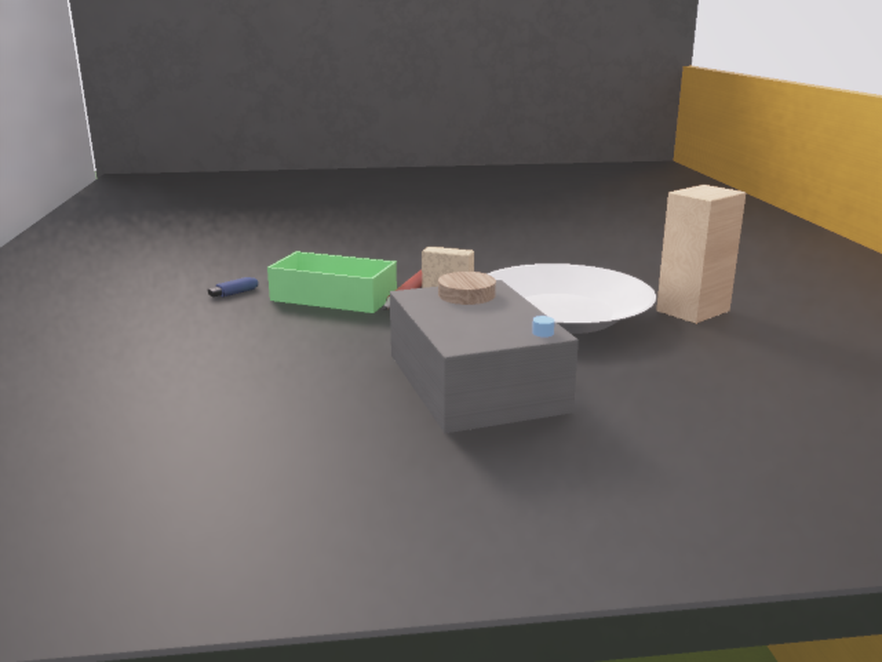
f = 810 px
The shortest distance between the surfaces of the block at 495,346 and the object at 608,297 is 0.008 metres.
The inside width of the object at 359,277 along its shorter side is 0.053 metres.
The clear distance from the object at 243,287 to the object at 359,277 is 0.028 metres.
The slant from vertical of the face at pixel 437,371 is 0°.
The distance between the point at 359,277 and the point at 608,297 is 0.232 metres.
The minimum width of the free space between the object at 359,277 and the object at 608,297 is 0.081 metres.
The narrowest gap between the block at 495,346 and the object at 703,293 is 0.165 metres.
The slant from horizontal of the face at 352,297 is 90°.
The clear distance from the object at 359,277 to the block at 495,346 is 0.099 metres.
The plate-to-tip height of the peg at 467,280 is 0.012 metres.
